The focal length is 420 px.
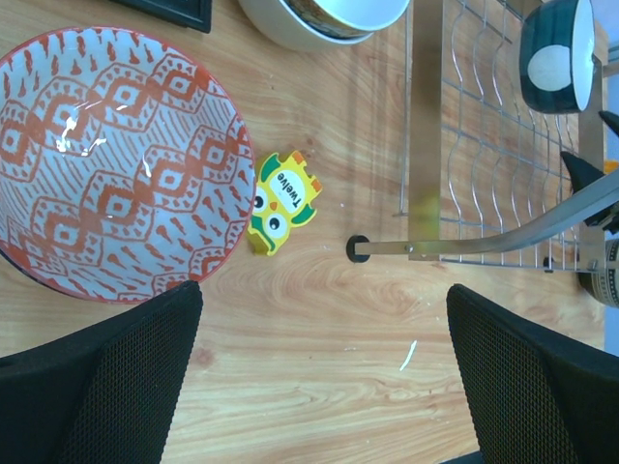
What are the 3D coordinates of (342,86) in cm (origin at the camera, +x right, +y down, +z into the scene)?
(2.8, -12.3, 35.3)

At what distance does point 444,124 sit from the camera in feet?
1.459

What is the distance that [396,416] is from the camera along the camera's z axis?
0.378 meters

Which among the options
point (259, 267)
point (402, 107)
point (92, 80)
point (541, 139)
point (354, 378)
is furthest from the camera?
point (541, 139)

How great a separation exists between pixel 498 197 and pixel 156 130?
42.3 cm

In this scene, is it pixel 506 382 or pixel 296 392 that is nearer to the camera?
pixel 506 382

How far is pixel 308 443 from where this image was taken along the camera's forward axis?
31.6cm

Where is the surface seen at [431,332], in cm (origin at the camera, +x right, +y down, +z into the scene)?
(12.3, 10.1, 41.4)

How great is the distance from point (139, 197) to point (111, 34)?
8.1 centimetres

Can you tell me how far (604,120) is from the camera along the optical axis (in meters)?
0.394

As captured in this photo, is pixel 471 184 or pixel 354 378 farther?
pixel 471 184

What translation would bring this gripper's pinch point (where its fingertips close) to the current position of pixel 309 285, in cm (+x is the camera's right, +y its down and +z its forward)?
(-0.5, 2.1, 17.4)

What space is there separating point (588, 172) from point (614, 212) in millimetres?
55

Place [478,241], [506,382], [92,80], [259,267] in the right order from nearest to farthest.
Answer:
[506,382], [92,80], [478,241], [259,267]

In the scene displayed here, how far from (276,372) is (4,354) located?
0.535ft

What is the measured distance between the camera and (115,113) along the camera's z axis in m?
0.214

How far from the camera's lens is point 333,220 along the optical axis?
34.1 cm

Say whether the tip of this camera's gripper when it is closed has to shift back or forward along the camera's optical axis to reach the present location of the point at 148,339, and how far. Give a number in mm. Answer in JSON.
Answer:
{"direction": "back", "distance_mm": 43}

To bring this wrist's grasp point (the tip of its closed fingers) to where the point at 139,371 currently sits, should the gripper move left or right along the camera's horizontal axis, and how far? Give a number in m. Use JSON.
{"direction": "left", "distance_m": 0.045}

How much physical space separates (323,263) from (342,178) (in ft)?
0.241

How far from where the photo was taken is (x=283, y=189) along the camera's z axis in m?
0.290

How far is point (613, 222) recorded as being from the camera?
0.399 metres

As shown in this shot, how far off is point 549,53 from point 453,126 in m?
0.110

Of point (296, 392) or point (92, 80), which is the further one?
point (296, 392)

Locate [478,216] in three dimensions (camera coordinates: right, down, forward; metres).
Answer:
(0.195, -0.018, 0.476)

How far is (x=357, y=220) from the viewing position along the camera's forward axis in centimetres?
35.8

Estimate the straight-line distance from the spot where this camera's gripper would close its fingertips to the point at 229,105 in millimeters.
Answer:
111
